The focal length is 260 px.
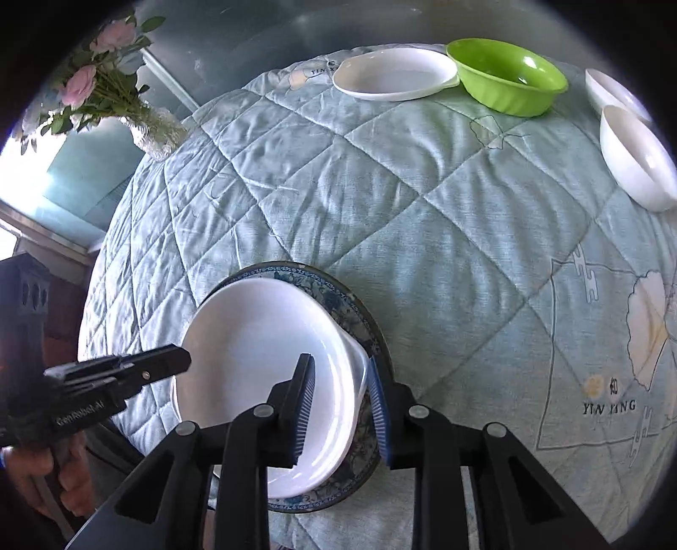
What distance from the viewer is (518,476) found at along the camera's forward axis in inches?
1.81

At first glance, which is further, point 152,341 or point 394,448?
point 152,341

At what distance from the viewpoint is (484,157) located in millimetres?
165

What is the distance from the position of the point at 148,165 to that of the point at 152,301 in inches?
15.12

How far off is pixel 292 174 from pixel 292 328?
0.148m

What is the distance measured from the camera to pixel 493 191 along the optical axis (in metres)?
0.155

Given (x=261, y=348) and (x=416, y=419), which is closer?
(x=416, y=419)

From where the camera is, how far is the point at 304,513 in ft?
0.406

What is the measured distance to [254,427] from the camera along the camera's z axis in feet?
0.216

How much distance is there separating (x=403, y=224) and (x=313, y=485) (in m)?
0.173

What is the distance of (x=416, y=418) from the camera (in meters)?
0.071

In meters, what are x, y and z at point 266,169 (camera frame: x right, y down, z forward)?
(-0.076, -0.127, 0.239)

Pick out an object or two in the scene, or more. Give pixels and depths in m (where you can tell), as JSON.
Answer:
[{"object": "green bowl", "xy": [508, 83]}, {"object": "pale teal quilted cloth", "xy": [381, 191], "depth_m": 0.185}]

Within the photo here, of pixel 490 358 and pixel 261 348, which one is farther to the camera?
pixel 261 348

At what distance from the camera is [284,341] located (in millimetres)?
163

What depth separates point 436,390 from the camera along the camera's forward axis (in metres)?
0.136

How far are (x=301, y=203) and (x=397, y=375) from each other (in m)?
0.153

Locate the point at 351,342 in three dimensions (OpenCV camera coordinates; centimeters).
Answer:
(0.6, 2.6, 13.7)
